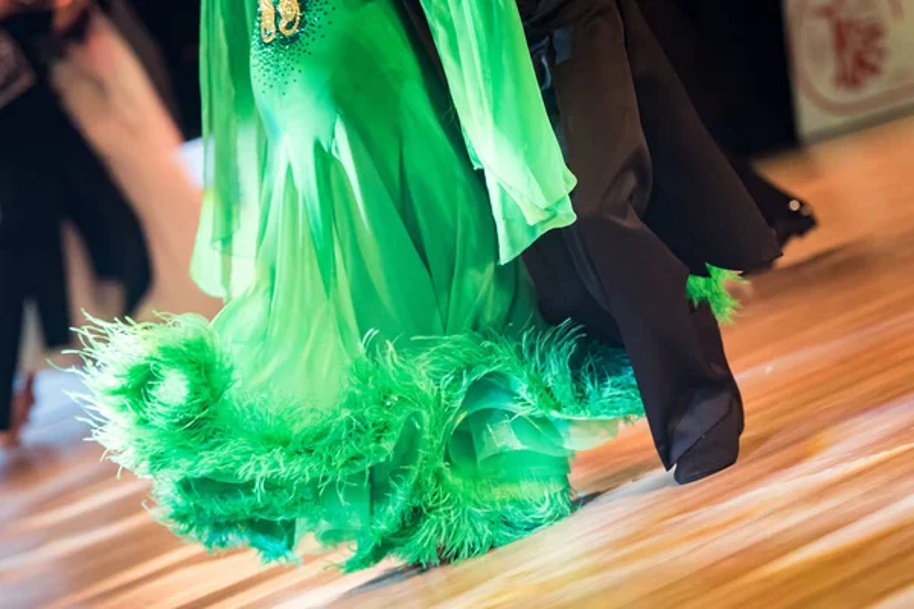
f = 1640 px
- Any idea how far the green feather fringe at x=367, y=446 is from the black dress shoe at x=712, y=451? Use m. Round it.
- They're about 0.5 m apart.
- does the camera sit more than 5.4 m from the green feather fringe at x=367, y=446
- no
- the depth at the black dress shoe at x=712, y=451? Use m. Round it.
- 2.6 m, roughly.
